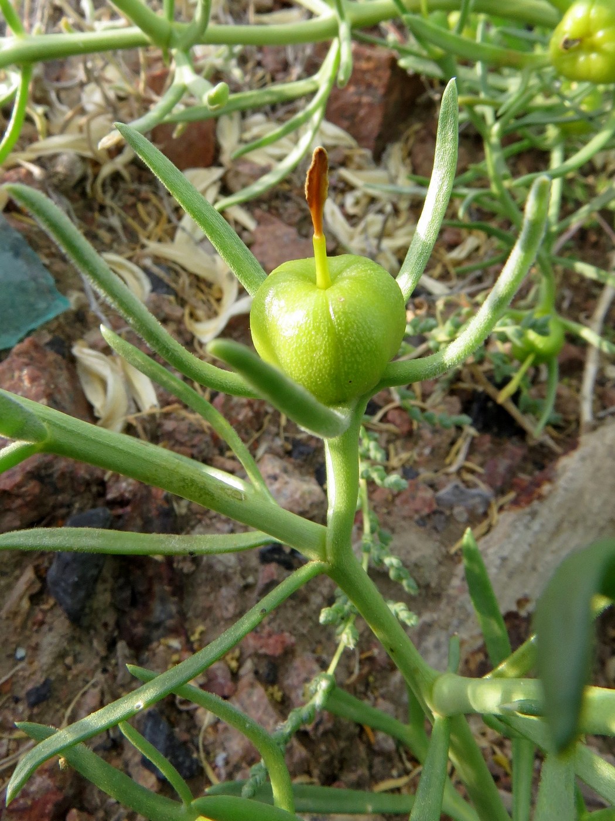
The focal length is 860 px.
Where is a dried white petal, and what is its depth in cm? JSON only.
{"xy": [102, 386], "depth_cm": 9.4}
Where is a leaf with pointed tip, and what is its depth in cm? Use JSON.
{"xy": [198, 211], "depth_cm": 6.0}
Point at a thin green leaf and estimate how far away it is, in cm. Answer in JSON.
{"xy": [157, 685], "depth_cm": 5.8}
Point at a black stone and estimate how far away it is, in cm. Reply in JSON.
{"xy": [78, 568], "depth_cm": 8.1}
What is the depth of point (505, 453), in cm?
10.3
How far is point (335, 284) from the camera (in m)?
0.051
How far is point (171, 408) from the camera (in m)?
0.095
